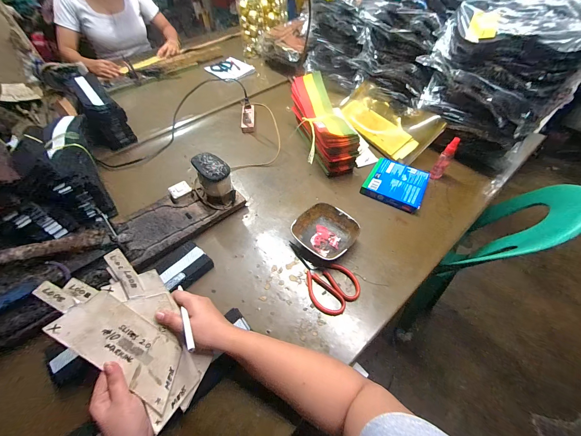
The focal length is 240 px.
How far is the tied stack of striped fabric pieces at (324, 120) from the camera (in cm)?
71.6
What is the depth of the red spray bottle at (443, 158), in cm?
64.0
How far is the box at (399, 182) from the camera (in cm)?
65.1
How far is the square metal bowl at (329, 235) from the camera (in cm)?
55.3
